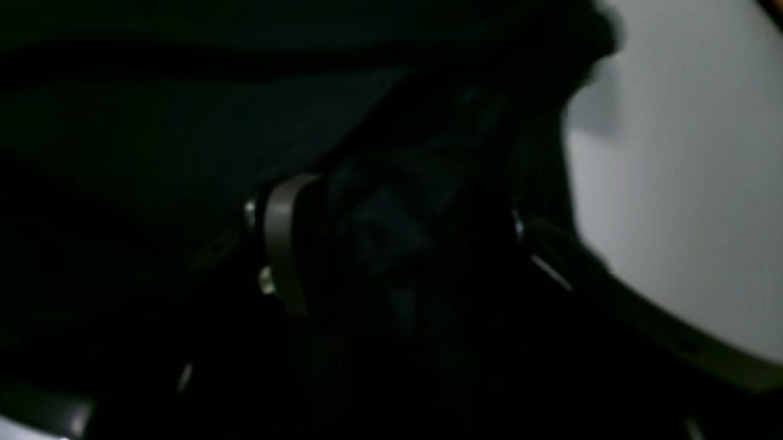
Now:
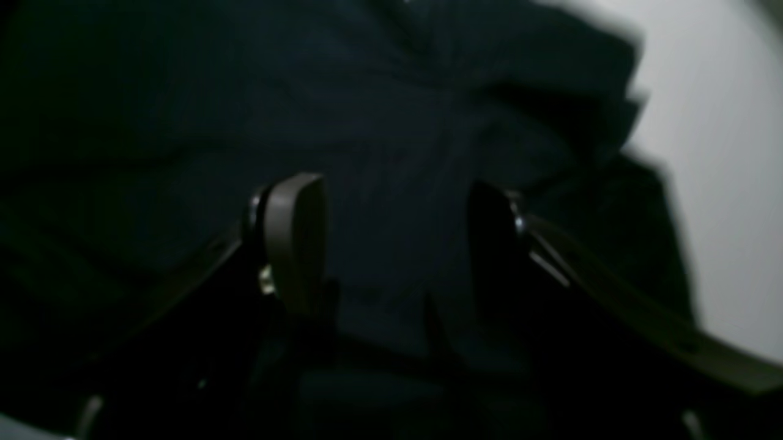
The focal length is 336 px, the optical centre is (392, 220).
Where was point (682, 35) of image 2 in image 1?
out of view
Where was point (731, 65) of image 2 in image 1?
out of view
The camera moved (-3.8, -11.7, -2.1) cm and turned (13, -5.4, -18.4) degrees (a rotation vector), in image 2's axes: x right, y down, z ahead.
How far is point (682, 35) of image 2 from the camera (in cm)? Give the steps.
Match in image 1: out of view, so can't triangulate
Depth by eye ≈ 33.7 cm
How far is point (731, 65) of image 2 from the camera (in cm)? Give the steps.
Match in image 1: out of view, so can't triangulate
Depth by eye ≈ 33.8 cm
